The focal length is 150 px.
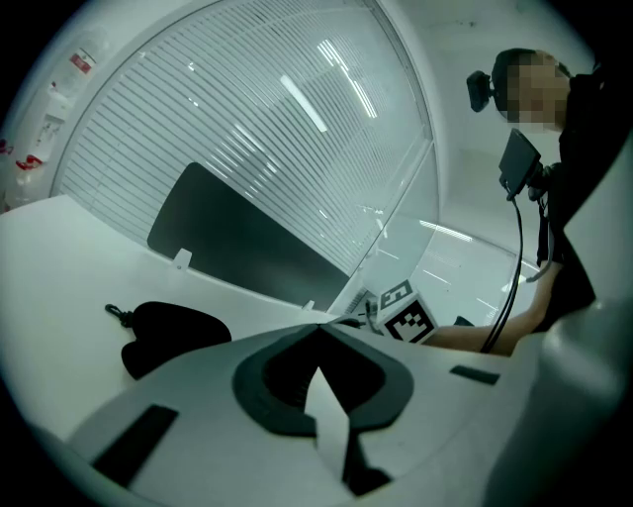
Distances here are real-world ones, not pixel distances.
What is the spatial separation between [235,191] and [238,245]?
0.459 feet

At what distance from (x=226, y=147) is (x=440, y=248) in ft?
7.535

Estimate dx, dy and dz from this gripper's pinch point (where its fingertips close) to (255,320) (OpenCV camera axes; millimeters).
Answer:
(-169, 124, 253)

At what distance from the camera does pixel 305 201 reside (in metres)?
0.506

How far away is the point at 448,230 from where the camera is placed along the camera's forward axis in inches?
64.50

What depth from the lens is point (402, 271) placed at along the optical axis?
1.387 metres

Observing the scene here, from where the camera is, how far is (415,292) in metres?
0.160

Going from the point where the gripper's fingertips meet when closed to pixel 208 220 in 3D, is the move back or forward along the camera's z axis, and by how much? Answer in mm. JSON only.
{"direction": "forward", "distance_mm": 197}

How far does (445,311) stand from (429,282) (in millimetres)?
393

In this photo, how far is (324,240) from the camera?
2.054 ft

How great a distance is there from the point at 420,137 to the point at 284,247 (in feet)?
4.104

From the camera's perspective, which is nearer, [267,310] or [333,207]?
[267,310]

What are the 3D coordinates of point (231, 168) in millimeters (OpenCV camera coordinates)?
(-221, -223, 332)

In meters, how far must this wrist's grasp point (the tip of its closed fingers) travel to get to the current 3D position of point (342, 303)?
0.850

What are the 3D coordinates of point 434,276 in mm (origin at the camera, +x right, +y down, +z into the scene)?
(1466, 287, 1560)

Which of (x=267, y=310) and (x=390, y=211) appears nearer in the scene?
(x=267, y=310)

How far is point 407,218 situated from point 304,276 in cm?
94.2

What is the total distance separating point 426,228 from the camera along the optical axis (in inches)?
56.46

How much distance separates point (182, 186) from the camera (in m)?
0.243

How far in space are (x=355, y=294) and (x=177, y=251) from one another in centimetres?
94.3

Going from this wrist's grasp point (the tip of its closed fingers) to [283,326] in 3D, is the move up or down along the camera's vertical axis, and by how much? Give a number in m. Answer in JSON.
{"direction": "down", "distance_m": 0.169}

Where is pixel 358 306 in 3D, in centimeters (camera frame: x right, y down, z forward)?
(30.5, 38.1, 102.3)

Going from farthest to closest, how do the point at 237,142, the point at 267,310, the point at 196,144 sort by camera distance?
1. the point at 267,310
2. the point at 237,142
3. the point at 196,144

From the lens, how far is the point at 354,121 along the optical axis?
1.562ft

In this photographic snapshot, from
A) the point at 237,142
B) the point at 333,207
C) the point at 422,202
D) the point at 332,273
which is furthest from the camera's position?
the point at 422,202

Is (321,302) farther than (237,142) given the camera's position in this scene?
Yes

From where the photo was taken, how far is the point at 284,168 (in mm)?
418
